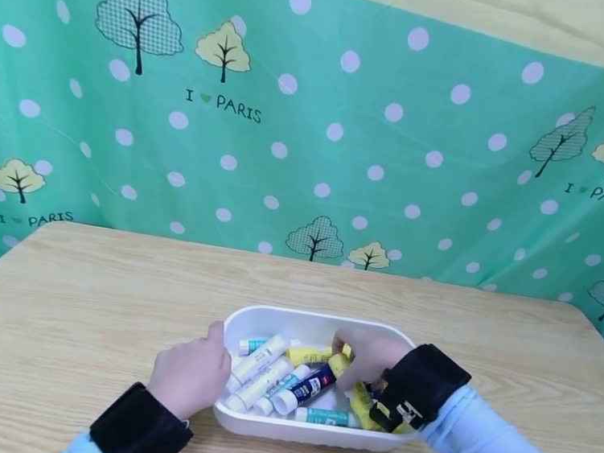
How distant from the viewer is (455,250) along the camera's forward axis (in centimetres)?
65.9

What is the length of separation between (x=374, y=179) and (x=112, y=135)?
0.41 metres

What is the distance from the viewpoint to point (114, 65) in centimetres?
52.6

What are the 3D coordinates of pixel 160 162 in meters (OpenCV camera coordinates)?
(-0.221, -0.110, 0.606)

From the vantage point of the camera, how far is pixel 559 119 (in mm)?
516

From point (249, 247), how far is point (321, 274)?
0.461 ft

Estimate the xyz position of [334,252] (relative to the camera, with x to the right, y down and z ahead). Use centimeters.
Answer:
(6.0, 5.2, 67.5)

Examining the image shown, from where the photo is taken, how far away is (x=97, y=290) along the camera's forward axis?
54.6 centimetres

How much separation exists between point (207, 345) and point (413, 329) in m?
0.33

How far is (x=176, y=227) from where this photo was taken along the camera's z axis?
2.183ft

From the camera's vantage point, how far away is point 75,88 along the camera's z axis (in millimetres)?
569

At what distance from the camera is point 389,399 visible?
13.45 inches

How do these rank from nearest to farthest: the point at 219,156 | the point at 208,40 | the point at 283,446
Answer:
1. the point at 283,446
2. the point at 208,40
3. the point at 219,156

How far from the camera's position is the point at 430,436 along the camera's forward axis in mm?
308

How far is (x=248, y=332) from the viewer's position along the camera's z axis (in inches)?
18.95

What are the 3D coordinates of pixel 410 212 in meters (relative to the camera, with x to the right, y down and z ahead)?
(0.182, -0.026, 0.622)

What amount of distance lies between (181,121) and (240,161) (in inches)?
4.09

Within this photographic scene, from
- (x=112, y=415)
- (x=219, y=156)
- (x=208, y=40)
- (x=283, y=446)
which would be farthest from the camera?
(x=219, y=156)

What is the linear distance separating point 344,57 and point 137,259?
1.511 ft

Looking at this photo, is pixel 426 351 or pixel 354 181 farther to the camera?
pixel 354 181

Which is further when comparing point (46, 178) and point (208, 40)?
point (46, 178)

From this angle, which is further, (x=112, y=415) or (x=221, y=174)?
(x=221, y=174)

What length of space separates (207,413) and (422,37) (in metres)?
0.56
